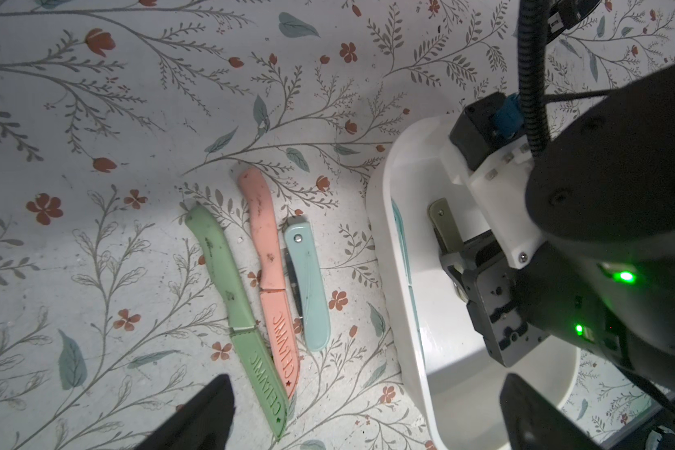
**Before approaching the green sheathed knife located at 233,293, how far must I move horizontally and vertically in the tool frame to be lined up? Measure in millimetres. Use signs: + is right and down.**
(-94, 35)

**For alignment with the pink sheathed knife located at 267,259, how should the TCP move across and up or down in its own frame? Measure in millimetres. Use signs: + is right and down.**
(-74, 21)

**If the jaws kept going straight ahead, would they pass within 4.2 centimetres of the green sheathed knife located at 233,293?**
no

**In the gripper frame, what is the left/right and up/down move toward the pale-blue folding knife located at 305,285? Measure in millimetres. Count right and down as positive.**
(-47, 43)

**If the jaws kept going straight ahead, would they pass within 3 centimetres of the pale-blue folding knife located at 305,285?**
no

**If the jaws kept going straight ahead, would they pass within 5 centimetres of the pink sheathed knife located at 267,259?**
no

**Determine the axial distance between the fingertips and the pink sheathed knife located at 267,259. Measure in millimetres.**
112

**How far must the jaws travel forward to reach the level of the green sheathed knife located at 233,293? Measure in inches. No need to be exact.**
4

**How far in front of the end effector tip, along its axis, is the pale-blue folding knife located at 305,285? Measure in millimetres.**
111

